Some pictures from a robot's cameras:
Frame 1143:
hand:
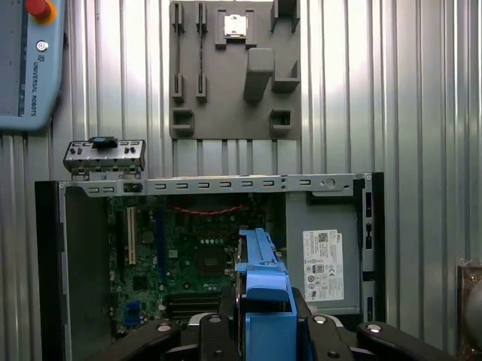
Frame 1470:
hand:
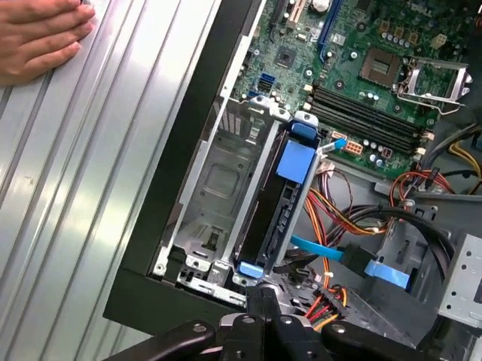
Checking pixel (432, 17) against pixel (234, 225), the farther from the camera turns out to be pixel (432, 17).
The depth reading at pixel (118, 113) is 14.4 inches.
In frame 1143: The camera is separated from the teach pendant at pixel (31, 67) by 17.0 inches.
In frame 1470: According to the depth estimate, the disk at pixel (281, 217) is 8.4 inches from the camera.
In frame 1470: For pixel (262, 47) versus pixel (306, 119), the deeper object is pixel (262, 47).
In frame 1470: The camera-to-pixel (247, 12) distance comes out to 7.7 inches.
